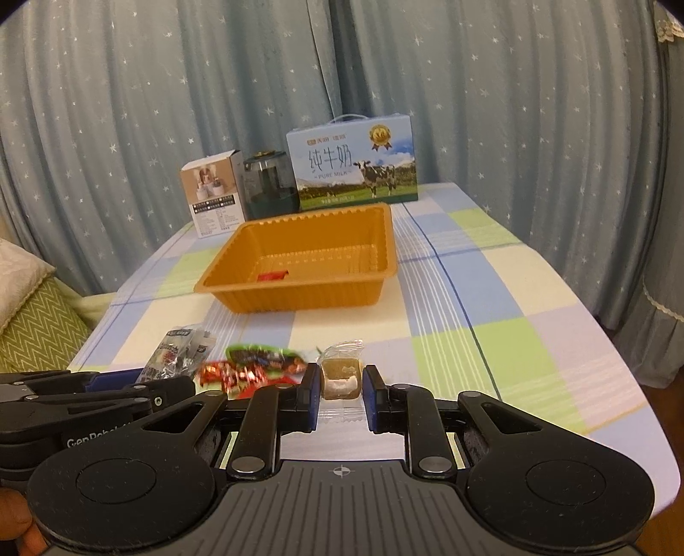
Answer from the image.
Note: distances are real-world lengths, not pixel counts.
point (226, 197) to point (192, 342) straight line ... 59.3 cm.
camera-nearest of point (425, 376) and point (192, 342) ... Point (192, 342).
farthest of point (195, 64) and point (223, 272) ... Point (195, 64).
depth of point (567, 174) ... 86.9 cm.
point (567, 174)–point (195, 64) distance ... 126.8 cm.
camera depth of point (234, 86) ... 73.5 cm.
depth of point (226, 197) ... 70.1 cm.
